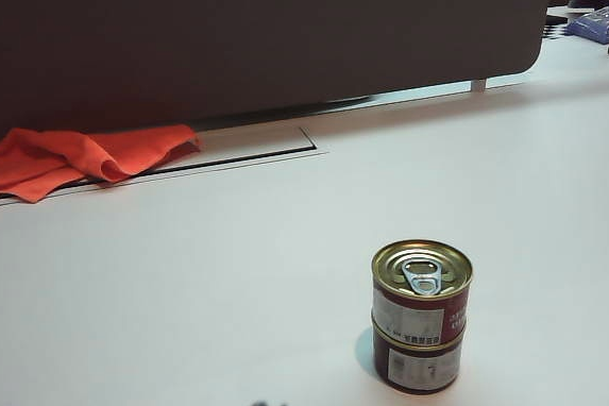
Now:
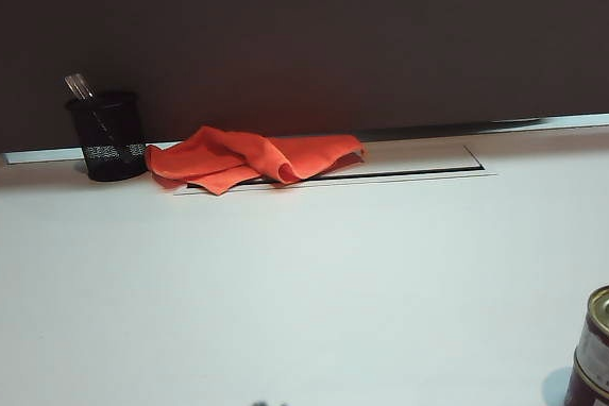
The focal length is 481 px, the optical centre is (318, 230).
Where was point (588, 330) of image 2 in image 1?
[374, 286]
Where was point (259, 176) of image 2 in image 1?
[84, 177]
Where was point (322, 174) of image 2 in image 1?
[154, 168]
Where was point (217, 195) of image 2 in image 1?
[33, 202]
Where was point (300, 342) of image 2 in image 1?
[120, 348]
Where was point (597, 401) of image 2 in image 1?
[391, 350]
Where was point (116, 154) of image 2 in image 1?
out of view
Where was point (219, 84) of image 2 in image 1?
[25, 80]
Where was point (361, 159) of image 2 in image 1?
[198, 149]
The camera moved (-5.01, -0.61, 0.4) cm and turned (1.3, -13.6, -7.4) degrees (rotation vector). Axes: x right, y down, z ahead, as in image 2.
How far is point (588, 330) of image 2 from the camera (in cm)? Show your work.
In image 1: (374, 286)
Lens distortion: small
With the camera's turn undone = (374, 286) rotated by (-1.3, 13.6, 7.4) degrees = (486, 315)
Shift in x = 486 - 588 = -102 px
Pixels from centre = 486 - 318 = 168 px
Depth = (focal length · move right - pixels from centre · move ahead) / shift = (481 · (-5.01) - 168 · 0.4) / (-102) = (-2409.81 - 67.2) / (-102) = -2477.01 / (-102) = 24.3 cm
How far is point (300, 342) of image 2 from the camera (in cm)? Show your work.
In image 1: (120, 348)
Lens distortion: small
With the camera's turn undone = (120, 348) rotated by (-1.3, 13.6, 7.4) degrees = (230, 333)
Shift in x = 230 - 300 = -70 px
Pixels from centre = 230 - 318 = -88 px
Depth = (focal length · move right - pixels from centre · move ahead) / shift = (481 · (-5.01) - (-88) · 0.4) / (-70) = (-2409.81 - (-35.2)) / (-70) = -2374.61 / (-70) = 33.9 cm
